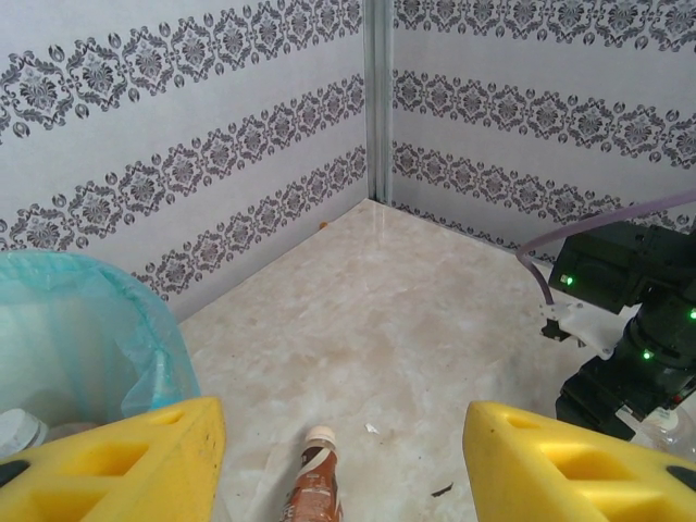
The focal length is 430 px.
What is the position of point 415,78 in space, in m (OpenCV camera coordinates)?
(0.130, -0.320, 0.733)

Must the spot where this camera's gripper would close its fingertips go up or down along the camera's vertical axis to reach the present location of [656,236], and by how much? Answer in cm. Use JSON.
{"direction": "up", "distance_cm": 5.5}

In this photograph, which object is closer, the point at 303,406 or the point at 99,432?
the point at 99,432

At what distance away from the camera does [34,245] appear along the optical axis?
456 millimetres

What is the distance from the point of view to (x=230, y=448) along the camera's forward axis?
0.469 m

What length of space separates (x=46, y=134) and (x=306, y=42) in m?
0.379

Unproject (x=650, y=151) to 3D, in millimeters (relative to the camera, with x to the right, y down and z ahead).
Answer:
(413, -150, 563)

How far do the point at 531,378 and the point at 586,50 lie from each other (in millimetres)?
429

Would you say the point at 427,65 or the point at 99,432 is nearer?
the point at 99,432

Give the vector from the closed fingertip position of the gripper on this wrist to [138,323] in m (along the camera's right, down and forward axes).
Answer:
(-0.099, -0.006, 0.113)

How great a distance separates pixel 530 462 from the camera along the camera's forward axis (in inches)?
2.56

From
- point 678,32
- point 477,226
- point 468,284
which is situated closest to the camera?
point 678,32

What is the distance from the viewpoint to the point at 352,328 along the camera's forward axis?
0.597 m

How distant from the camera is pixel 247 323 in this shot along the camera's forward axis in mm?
619

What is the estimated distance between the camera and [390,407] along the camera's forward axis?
1.634ft

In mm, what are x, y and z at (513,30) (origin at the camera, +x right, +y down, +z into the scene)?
(243, -328, 595)

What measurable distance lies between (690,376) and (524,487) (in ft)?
1.182

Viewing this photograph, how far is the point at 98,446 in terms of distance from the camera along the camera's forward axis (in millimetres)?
71

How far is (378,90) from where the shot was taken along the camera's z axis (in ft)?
2.538

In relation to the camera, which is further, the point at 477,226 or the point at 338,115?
the point at 477,226

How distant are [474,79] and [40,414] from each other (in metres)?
0.688

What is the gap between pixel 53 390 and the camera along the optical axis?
312mm

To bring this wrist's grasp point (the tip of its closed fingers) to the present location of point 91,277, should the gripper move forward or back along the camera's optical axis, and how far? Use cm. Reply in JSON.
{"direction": "forward", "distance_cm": 14.5}

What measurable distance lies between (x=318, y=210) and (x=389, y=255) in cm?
17.2

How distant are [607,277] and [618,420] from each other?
13.0 cm

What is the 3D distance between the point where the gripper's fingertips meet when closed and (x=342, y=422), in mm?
419

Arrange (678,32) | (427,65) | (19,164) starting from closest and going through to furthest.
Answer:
(19,164) → (678,32) → (427,65)
